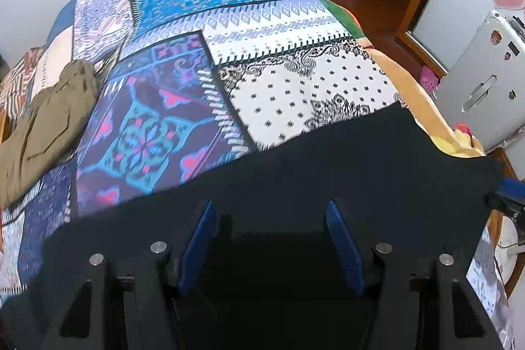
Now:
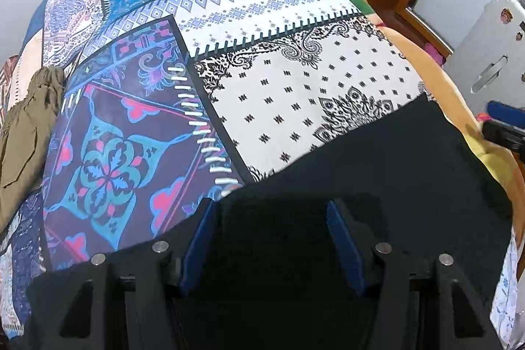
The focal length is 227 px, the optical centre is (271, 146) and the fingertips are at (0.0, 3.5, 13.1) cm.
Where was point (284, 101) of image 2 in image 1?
[284, 100]
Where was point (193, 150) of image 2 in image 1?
[215, 129]
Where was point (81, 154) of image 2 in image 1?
[121, 128]
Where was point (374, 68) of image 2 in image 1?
[356, 81]
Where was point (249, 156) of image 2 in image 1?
[256, 134]
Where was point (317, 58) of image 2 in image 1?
[311, 71]
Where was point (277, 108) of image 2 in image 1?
[278, 105]
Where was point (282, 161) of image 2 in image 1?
[280, 139]
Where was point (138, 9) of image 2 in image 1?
[172, 22]
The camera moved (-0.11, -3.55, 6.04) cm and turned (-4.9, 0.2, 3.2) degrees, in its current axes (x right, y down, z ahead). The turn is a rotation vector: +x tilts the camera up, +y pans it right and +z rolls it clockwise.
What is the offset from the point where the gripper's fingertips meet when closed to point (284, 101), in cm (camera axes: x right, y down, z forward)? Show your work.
Same point in image 1: (284, 100)
Lens distortion: small
Corrected for the turn = (284, 100) rotated by (4.9, -0.2, -3.2) degrees = (280, 79)
Disparity in y = 79 - 101 = -22 px
Pixels from centre = 79 - 146 = -67 px
Depth = (focal length × move down - pixels from centre × move ahead) / disparity = (227 × (-3.55) - (-67) × 6.04) / (-22) = (-805.85 - (-404.68)) / (-22) = -401.17 / (-22) = 18.2 cm
Right of the camera = (x - centre x) × depth / focal length = (284 - 271) × 18.2 / 227 = 1.0 cm
Down from the camera = (y - centre y) × depth / focal length = (101 - 146) × 18.2 / 227 = -3.6 cm
From the fingertips = (right, down, depth) - fingertips = (1.0, -3.6, 18.2) - (0.0, 3.5, 13.1) = (1.0, -7.1, 5.1) cm
Would closing now pinch that exact spot? no
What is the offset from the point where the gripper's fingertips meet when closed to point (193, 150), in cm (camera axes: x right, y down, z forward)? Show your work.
Same point in image 1: (215, 129)
Lens distortion: small
Corrected for the turn = (215, 129) rotated by (4.9, -0.2, -3.2) degrees = (212, 113)
Disparity in y = 113 - 150 = -37 px
Pixels from centre = 113 - 146 = -33 px
Depth = (focal length × move down - pixels from centre × move ahead) / disparity = (227 × (-3.55) - (-33) × 6.04) / (-37) = (-805.85 - (-199.32)) / (-37) = -606.53 / (-37) = 16.4 cm
Right of the camera ≈ -5.9 cm
Down from the camera ≈ 0.3 cm
From the fingertips = (right, down, depth) - fingertips = (-5.9, 0.3, 16.4) - (0.0, 3.5, 13.1) = (-5.9, -3.2, 3.3) cm
Would closing now pinch that exact spot? no
